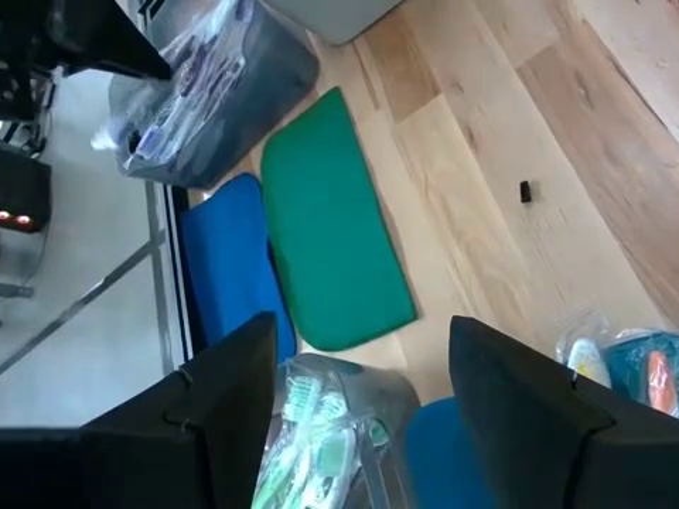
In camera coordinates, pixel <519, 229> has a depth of 261 millimeters.
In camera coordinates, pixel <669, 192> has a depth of 220 millimeters.
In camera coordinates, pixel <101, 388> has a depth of 2224 millimeters.
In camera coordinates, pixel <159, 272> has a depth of 2072 millimeters.
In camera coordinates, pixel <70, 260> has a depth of 2757 millimeters.
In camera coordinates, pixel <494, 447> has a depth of 83 millimeters.
